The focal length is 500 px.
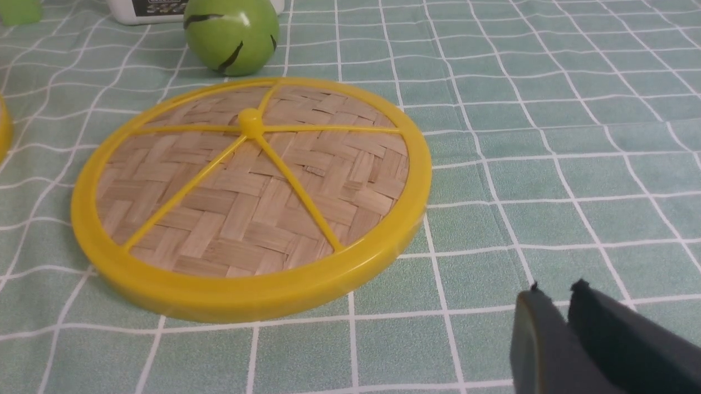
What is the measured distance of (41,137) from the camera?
15.18 inches

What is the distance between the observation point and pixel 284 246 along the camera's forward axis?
0.26 m

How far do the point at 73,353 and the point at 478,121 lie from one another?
29.7cm

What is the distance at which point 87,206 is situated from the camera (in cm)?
28.8

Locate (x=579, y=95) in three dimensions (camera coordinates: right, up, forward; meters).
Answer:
(0.177, 0.079, 0.393)

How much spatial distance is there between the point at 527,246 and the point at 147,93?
32.5cm

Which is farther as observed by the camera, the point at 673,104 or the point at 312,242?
the point at 673,104

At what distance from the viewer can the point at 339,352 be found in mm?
241

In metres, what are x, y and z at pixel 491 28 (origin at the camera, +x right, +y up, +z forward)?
(0.136, 0.162, 0.487)

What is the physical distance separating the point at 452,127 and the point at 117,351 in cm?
25.9

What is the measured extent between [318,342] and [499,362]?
0.281ft

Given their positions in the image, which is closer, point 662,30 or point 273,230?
point 273,230

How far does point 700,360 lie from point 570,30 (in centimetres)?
45.7

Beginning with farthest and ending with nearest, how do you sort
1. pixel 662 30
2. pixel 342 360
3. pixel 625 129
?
pixel 662 30
pixel 625 129
pixel 342 360

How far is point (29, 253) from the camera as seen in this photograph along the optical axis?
0.30 meters

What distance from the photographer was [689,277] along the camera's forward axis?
265 millimetres

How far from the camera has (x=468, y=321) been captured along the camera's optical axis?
25.1 cm

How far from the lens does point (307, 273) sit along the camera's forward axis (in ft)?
0.81

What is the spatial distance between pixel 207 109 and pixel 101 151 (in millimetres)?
73

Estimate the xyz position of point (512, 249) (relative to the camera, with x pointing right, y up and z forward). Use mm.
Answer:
(91, -29, 284)

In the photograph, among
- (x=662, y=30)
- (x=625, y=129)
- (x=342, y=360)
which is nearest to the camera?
(x=342, y=360)

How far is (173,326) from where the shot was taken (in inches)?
10.08

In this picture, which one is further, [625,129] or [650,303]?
[625,129]
